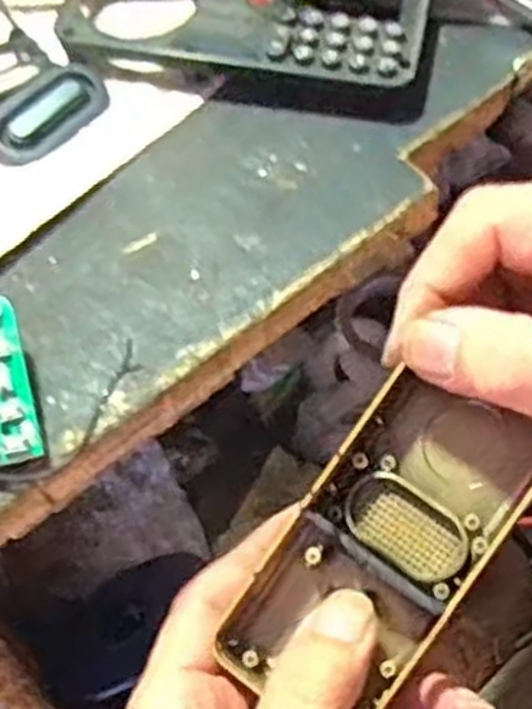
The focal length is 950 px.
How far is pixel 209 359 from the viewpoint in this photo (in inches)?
9.87

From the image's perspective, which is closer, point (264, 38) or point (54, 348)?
point (54, 348)

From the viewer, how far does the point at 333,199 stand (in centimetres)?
27.5

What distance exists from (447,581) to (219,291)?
0.102 m

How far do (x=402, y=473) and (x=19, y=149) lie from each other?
0.144 meters

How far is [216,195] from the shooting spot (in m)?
0.276

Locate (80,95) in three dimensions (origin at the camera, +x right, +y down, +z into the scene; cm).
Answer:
(-5.4, -7.6, 29.2)

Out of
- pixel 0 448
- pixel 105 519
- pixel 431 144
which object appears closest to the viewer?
pixel 0 448

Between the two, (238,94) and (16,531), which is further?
(238,94)

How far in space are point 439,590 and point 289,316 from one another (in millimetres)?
87

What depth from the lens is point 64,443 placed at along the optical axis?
238 millimetres

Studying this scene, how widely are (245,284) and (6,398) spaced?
0.229ft

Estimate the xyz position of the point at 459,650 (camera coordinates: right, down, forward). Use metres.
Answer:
(0.076, 0.116, 0.359)

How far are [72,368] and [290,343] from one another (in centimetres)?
15.2

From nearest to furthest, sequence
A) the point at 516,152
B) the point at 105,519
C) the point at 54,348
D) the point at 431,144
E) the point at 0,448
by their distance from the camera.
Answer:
the point at 0,448 < the point at 54,348 < the point at 431,144 < the point at 105,519 < the point at 516,152

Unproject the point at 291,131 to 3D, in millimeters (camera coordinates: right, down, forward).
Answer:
(8, -65, 287)

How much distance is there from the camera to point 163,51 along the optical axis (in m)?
0.296

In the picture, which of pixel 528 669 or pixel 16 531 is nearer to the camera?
pixel 16 531

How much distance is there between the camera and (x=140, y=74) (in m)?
0.298

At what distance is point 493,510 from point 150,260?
0.388 feet

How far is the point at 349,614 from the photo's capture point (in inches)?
9.71

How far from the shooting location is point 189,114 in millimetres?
292

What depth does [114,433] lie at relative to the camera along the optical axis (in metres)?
0.241
